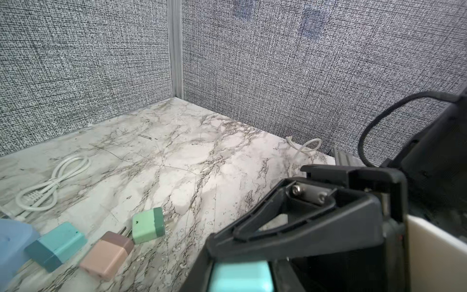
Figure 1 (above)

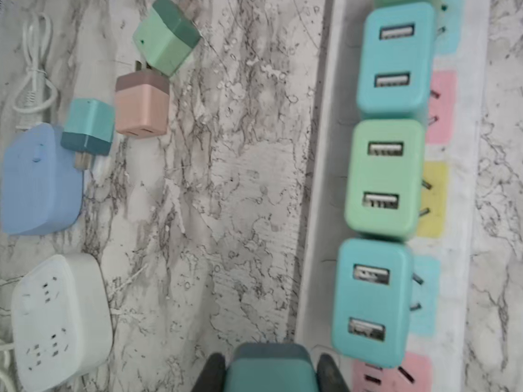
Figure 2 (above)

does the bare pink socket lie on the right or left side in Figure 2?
right

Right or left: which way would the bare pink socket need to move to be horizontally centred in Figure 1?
right

